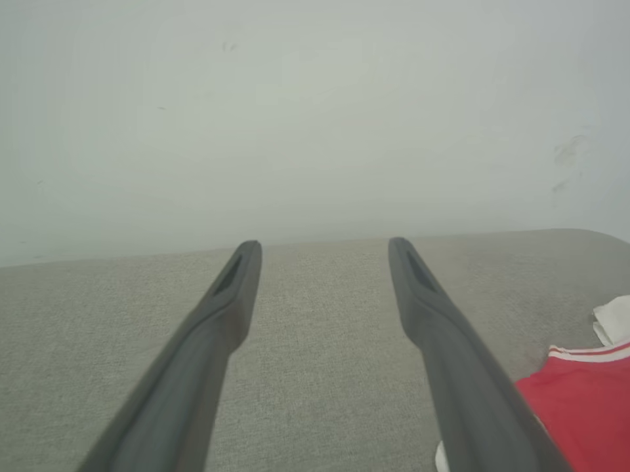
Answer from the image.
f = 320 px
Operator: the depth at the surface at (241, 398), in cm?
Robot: 25.0
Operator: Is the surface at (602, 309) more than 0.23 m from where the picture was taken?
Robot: Yep
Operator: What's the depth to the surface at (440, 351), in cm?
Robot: 6.8
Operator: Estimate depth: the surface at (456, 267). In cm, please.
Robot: 41.8
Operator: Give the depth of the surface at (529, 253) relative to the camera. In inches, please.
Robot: 18.3
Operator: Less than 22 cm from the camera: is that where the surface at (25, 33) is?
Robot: Nope
